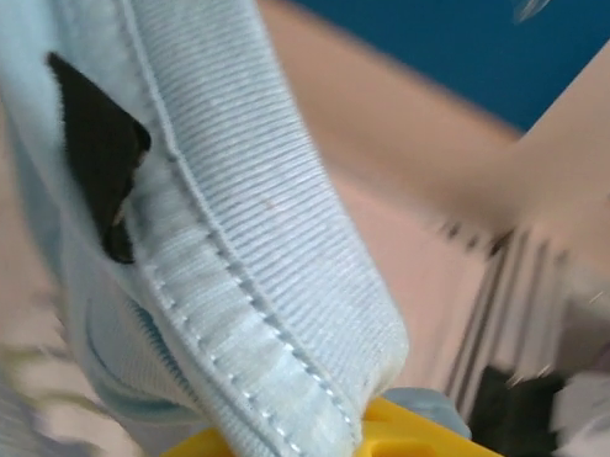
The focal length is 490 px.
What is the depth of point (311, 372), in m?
0.06
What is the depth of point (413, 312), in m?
0.56
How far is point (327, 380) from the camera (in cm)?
6.5
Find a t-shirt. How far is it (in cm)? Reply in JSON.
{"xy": [243, 277], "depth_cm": 6.2}
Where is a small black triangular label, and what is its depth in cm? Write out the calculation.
Location: (101, 154)
Edges: (95, 85), (129, 264)
Apparent size = √((129 - 95)² + (264 - 85)²) = 182 px
True size ≈ 2.3 cm
Distance = focal length · true size / apparent size = 490 · 2.3 / 182 = 6.2 cm
